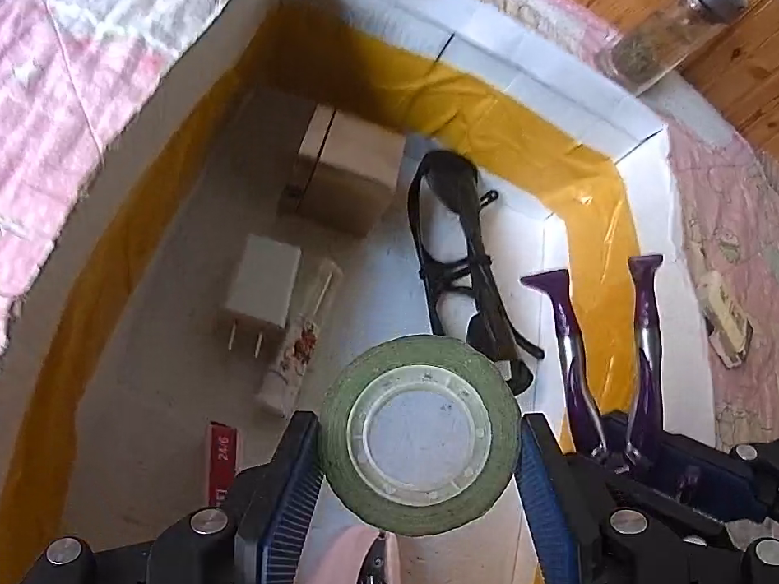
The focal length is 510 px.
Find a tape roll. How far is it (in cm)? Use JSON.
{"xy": [420, 420], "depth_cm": 11.5}
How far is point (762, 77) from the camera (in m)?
0.51
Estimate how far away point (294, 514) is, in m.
0.09
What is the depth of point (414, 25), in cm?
23.0
